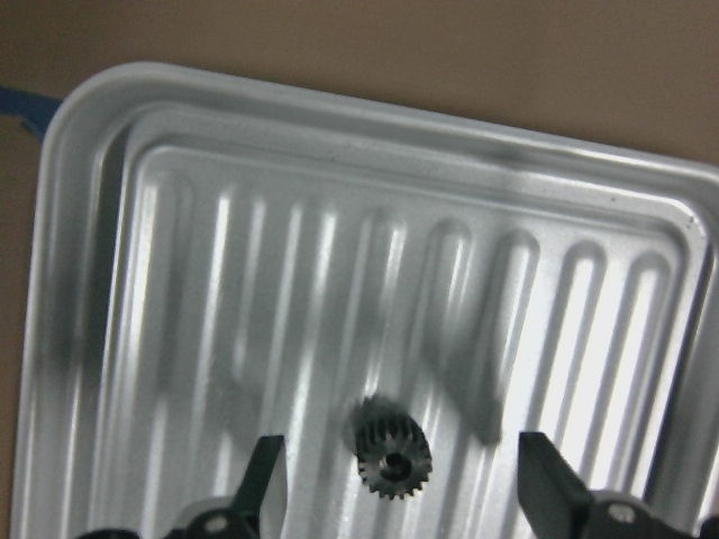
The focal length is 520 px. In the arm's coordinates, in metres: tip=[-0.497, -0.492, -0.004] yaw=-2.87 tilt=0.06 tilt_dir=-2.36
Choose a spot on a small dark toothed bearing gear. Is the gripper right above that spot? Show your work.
Small dark toothed bearing gear: pixel (393, 448)
Where the gripper would land: (400, 457)
Error right in the picture: about -0.003 m
Error up in the picture: about 0.008 m
Picture right, in the arm's axes = (cos(yaw), sin(yaw)) = (cos(-2.87), sin(-2.87)) = (-0.963, -0.268)
Picture up, in the arm's axes = (-sin(yaw), cos(yaw)) = (0.268, -0.963)
Move = error right * picture right + error up * picture up = -0.003 * (-0.963, -0.268) + 0.008 * (0.268, -0.963) = (0.005, -0.007) m
New position = tip + move = (-0.497, -0.492) + (0.005, -0.007) = (-0.492, -0.499) m
Length of the move = sqrt(0.005^2 + (-0.007)^2) = 0.009 m
Lined up (within 0.02 m)? 0.009 < 0.02, so yes
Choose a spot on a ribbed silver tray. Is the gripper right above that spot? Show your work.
Ribbed silver tray: pixel (263, 255)
Where the gripper would land: (400, 457)
Error right in the picture: about -0.039 m
Error up in the picture: about 0.064 m
Picture right, in the arm's axes = (cos(yaw), sin(yaw)) = (cos(-2.87), sin(-2.87)) = (-0.963, -0.268)
Picture up, in the arm's axes = (-sin(yaw), cos(yaw)) = (0.268, -0.963)
Move = error right * picture right + error up * picture up = -0.039 * (-0.963, -0.268) + 0.064 * (0.268, -0.963) = (0.055, -0.051) m
New position = tip + move = (-0.497, -0.492) + (0.055, -0.051) = (-0.442, -0.543) m
Length of the move = sqrt(0.055^2 + (-0.051)^2) = 0.075 m
Lined up (within 0.02 m)? 0.075 >= 0.02, so no
